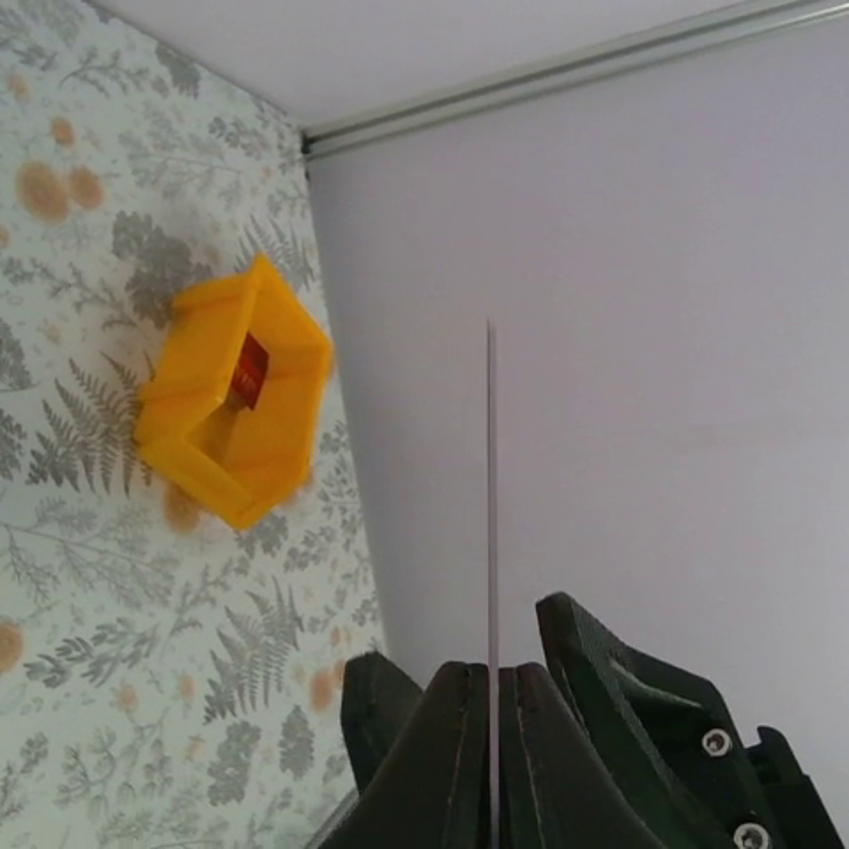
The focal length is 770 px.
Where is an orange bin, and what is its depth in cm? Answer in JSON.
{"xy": [223, 469], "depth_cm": 56.6}
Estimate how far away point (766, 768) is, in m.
0.178
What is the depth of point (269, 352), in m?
0.678
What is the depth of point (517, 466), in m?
0.887
